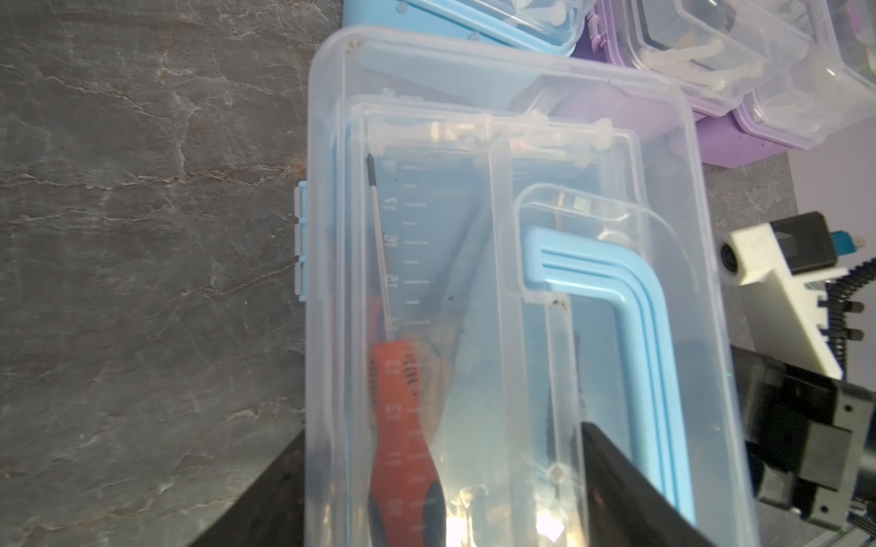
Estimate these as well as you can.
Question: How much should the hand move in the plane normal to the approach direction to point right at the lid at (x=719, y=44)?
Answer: Right 20.7 centimeters, then up 12.6 centimeters.

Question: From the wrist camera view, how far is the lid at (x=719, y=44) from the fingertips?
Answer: Roughly 32.1 centimeters.

